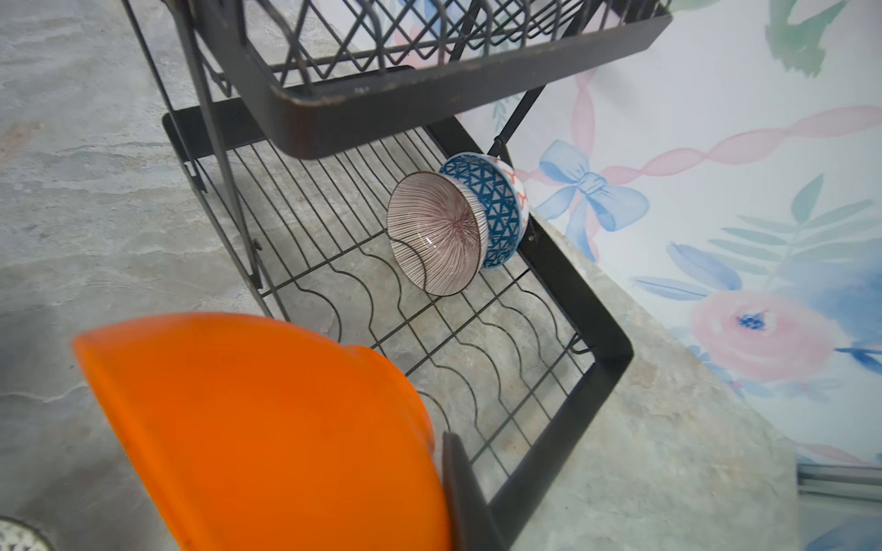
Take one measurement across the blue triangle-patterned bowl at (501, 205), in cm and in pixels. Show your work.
Real size ≈ 10.2 cm
Edge pixels: (468, 152), (514, 252)
Size in pixels = √((514 - 468)² + (252 - 152)²) = 110 px
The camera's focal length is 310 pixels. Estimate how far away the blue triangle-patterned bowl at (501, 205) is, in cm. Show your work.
Distance from the camera = focal length · real size / size in pixels = 310 · 10.2 / 110 = 28.7 cm
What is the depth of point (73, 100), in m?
0.308
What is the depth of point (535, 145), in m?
0.415
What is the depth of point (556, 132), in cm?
39.0
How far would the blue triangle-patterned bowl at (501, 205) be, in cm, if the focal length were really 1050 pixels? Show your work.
Distance from the camera = focal length · real size / size in pixels = 1050 · 10.2 / 110 = 97.4 cm
